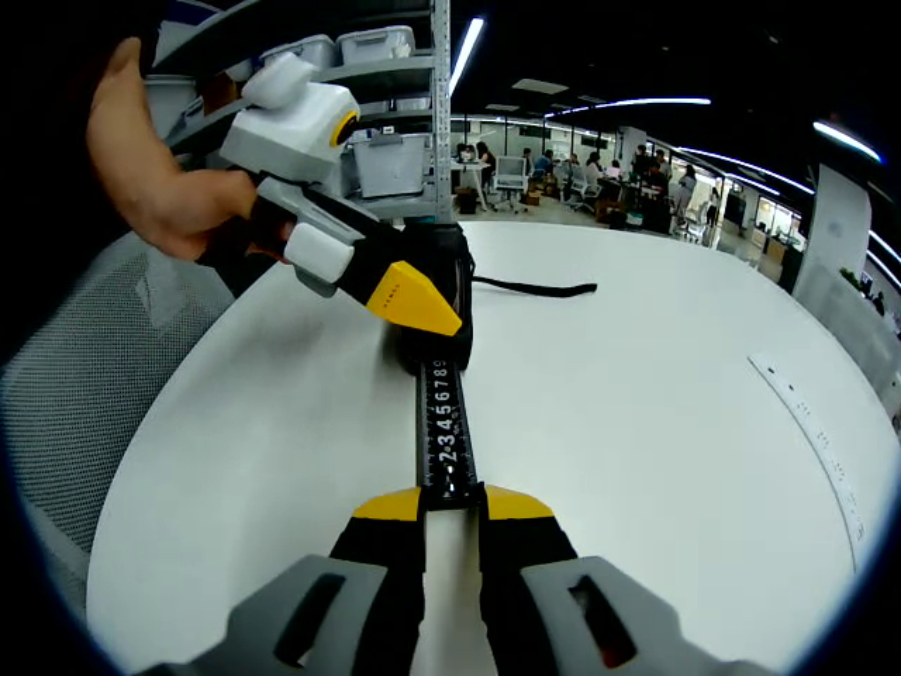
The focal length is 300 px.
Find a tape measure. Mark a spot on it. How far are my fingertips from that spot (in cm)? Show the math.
Where the fingertips would meet: pixel (464, 483), depth ≈ 12.5 cm
Tape measure: pixel (448, 482), depth ≈ 11.6 cm
Ahead = object depth - fingertip depth = 11.6 - 12.5 = -0.9 cm
Right of the fingertips ≈ -0.7 cm
Down from the fingertips ≈ -0.6 cm
Straight-line distance = √(ahead² + right² + down²) = √((-0.9)² + (-0.7)² + (-0.6)²) = 1.3 cm
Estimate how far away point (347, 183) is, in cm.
111.5
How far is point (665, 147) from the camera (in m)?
3.91
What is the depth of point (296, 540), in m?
0.10
